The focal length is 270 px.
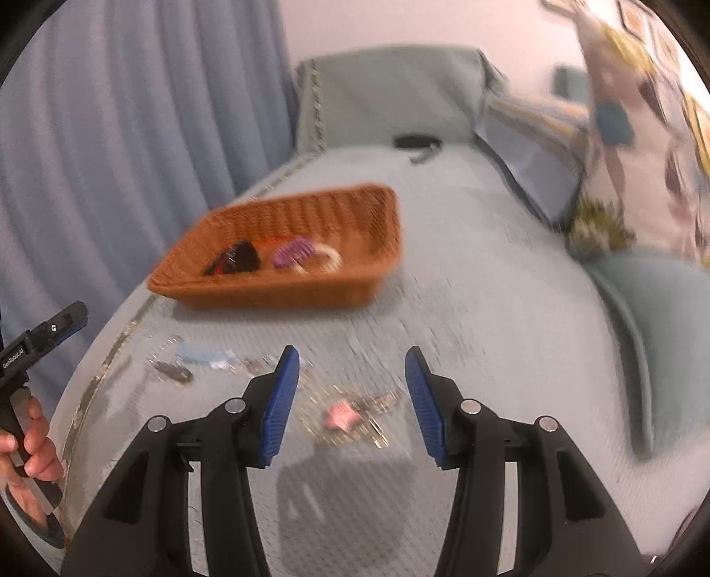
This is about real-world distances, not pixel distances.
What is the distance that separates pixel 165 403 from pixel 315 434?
0.524 ft

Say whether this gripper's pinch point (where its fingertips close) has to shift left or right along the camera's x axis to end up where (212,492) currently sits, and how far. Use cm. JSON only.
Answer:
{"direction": "left", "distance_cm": 3.3}

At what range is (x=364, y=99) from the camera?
0.899 m

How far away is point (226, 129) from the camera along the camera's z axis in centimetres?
70.1

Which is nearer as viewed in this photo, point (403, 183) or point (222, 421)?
point (222, 421)

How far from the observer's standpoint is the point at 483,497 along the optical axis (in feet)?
0.136

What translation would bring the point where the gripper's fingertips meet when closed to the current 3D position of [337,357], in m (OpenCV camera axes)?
(-0.016, 0.022, 0.098)

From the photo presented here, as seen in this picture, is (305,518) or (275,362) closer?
(305,518)

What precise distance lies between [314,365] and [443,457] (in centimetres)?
17.3

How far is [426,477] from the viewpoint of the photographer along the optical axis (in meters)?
0.141

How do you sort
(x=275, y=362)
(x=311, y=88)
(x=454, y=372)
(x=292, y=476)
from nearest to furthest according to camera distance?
(x=292, y=476)
(x=454, y=372)
(x=275, y=362)
(x=311, y=88)

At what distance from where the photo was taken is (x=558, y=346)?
20.0 cm

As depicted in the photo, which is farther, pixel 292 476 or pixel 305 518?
pixel 292 476

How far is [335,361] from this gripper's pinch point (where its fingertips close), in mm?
100

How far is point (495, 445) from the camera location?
57mm

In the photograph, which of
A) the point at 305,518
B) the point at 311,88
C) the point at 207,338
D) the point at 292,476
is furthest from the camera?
the point at 311,88

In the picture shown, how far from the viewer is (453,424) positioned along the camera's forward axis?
0.228ft

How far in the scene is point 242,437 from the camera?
0.065 m

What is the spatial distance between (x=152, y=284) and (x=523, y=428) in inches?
13.46

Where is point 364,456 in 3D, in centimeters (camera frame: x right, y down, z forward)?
(0.7, 11.3, 15.9)

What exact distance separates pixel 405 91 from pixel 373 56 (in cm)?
21.1

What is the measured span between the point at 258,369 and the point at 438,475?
0.171 m

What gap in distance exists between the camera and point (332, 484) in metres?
0.146

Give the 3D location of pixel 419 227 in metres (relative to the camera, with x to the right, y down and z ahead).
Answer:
(0.093, -0.086, 0.375)

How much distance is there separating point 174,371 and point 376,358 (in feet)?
0.672

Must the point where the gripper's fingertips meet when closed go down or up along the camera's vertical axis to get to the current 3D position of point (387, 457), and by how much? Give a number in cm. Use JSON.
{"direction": "down", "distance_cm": 7.6}

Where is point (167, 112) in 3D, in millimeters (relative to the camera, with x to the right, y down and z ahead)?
(-467, -438, 455)
